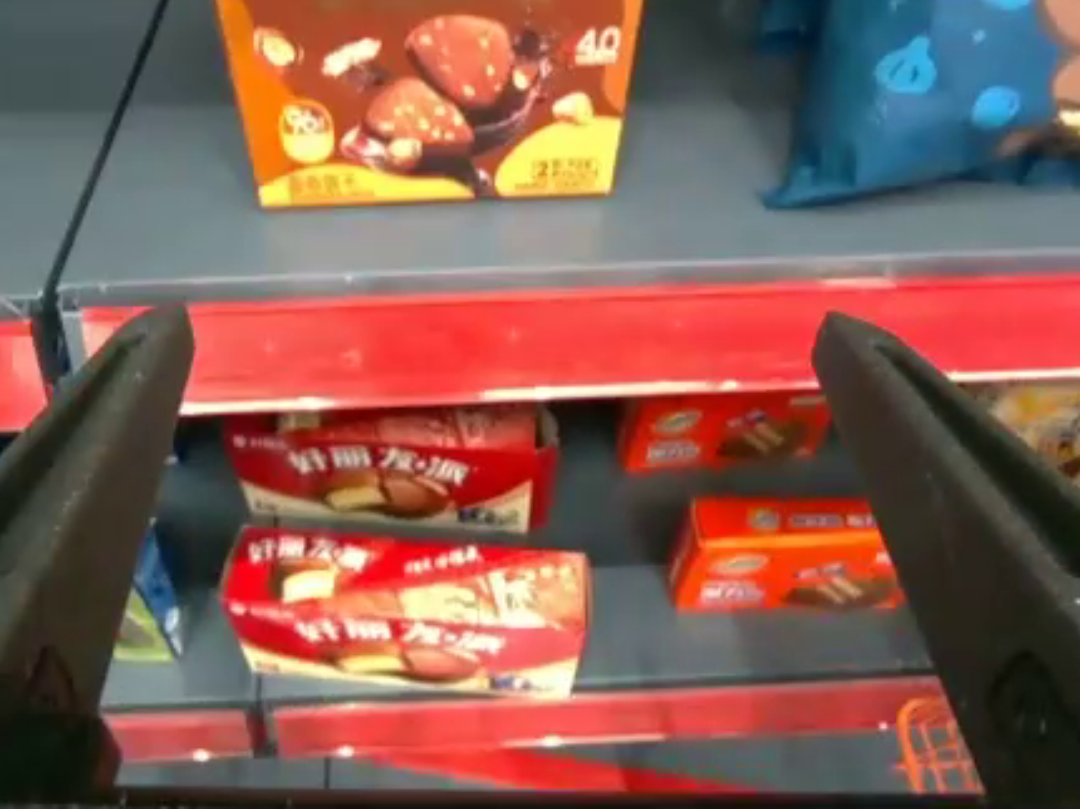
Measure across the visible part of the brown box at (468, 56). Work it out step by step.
Real size ≈ 13.4 cm
Edges: (227, 56), (631, 56)
Size in pixels = 631 - 227 = 404 px
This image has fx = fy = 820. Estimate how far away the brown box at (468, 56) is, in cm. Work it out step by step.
Depth = focal length · real size / size in pixels = 820 · 13.4 / 404 = 27.2 cm
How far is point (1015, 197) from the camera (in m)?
0.31
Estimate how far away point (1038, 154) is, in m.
0.30
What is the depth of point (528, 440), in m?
0.62
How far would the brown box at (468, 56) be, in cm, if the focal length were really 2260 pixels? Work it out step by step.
Depth = focal length · real size / size in pixels = 2260 · 13.4 / 404 = 75.0 cm
